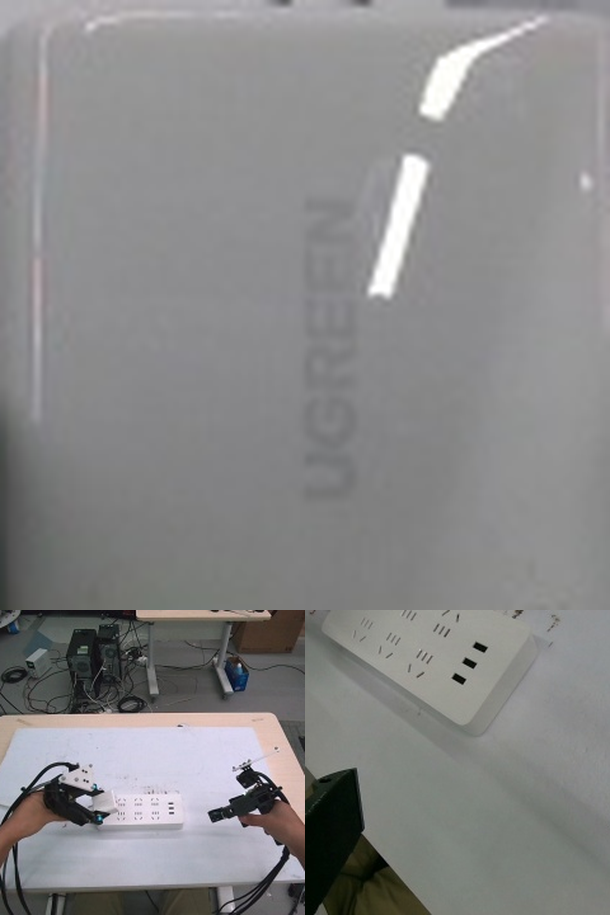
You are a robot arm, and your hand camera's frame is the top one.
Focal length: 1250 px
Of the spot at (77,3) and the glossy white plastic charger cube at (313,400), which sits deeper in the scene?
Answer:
spot at (77,3)
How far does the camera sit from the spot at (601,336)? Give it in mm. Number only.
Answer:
81
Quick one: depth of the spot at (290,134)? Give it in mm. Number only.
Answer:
80
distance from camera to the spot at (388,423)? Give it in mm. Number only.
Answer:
78
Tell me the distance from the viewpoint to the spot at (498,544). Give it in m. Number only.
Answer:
0.078
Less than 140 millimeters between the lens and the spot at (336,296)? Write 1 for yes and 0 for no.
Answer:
1
